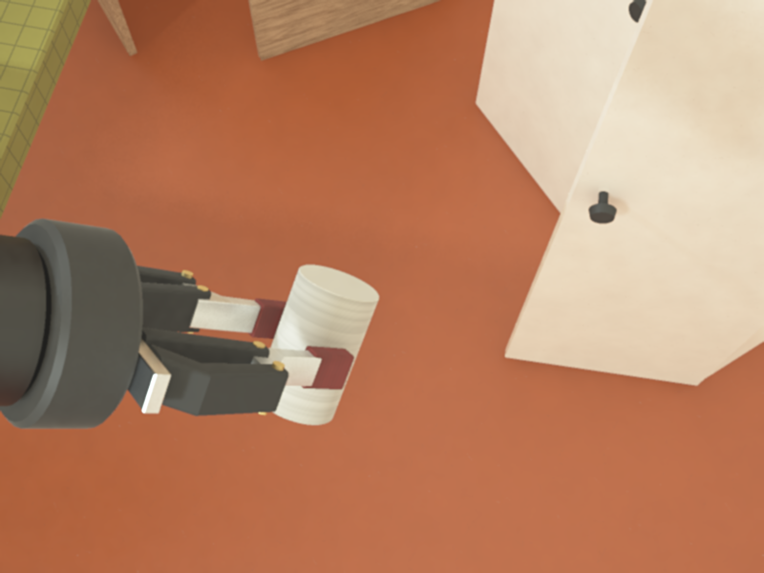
Measured from the camera, the surface at (3, 380) is twenty-eight centimetres away.
Between the surface at (456, 373) and the cylinder at (322, 323), the one that comes first in depth is the cylinder at (322, 323).
Between the surface at (644, 152) and the surface at (307, 512), the nearer to the camera turns out to be the surface at (644, 152).
